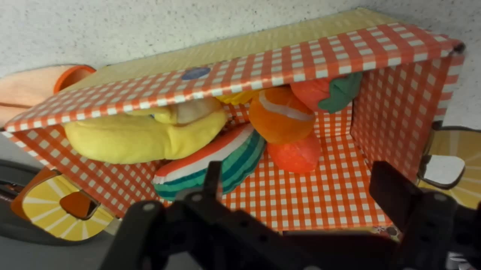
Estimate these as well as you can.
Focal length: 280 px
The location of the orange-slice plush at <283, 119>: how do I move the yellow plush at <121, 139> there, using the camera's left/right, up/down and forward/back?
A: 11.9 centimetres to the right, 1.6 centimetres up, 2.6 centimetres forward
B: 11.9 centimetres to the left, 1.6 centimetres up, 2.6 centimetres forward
A: 11.9 centimetres to the right, 1.6 centimetres up, 2.6 centimetres forward
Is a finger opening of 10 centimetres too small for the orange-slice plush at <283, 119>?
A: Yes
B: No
B: No
